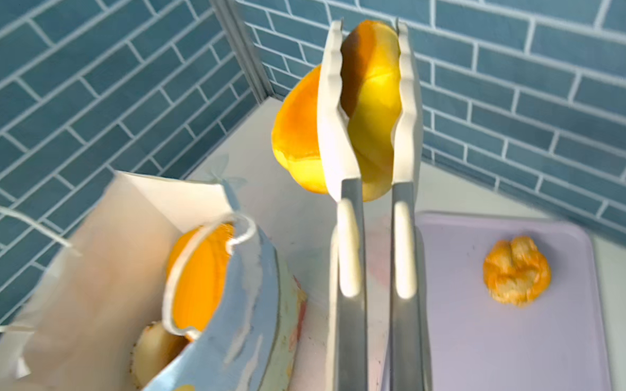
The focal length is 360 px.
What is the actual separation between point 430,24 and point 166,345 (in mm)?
465

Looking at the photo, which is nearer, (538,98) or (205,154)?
(538,98)

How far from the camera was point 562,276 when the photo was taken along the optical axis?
0.44 m

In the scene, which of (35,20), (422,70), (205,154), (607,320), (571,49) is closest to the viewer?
(571,49)

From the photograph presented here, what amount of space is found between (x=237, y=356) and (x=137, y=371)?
0.12m

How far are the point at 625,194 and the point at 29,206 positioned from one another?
878mm

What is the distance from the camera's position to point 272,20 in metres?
0.71

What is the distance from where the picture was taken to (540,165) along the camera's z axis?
476mm

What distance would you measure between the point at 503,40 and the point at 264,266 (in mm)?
360

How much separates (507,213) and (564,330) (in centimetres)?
18.6

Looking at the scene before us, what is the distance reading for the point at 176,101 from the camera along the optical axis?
772 mm

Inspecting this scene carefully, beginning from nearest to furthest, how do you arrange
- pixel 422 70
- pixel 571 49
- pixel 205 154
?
pixel 571 49
pixel 422 70
pixel 205 154

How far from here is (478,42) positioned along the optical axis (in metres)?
0.44

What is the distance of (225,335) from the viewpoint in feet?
0.93

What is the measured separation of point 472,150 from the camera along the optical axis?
21.73 inches

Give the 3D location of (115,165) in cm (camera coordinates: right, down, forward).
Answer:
(-34.6, -4.4, 72.7)

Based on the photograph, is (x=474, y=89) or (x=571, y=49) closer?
(x=571, y=49)

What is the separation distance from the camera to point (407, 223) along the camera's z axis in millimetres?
89

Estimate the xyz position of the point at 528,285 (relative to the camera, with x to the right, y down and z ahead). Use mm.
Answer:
(275, 107, 410)

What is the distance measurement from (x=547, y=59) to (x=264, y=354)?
431mm

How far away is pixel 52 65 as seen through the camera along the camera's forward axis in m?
0.62

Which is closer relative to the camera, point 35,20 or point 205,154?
point 35,20

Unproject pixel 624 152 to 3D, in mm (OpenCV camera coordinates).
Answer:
(371, -51, 382)
